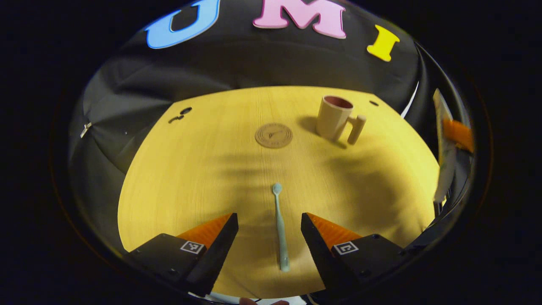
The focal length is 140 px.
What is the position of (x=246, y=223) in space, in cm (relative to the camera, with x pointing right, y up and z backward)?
(-3.9, -12.6, -19.2)

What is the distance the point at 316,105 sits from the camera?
453 mm

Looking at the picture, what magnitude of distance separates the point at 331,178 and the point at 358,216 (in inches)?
4.20

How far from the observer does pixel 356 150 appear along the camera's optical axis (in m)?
0.302

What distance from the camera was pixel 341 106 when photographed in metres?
0.296

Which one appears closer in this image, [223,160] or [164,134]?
[223,160]

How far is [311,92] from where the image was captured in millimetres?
525

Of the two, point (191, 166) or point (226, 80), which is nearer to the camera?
point (191, 166)

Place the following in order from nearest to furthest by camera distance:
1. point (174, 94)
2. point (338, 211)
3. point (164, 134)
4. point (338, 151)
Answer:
1. point (338, 211)
2. point (338, 151)
3. point (164, 134)
4. point (174, 94)

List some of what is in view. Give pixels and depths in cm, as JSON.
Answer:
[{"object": "round coaster", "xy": [273, 135], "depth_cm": 33.4}, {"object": "cup", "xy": [334, 118], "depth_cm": 26.9}, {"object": "pale toothbrush", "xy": [280, 226], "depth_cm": 18.5}]

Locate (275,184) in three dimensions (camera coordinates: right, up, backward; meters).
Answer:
(0.009, -0.061, -0.243)

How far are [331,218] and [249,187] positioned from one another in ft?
0.534

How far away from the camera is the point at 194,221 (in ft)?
0.608

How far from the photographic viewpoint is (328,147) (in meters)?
0.309

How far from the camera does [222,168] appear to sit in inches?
10.45

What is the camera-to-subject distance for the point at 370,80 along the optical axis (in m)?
0.471

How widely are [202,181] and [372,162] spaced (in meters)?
0.401

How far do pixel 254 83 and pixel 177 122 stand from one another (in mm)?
367
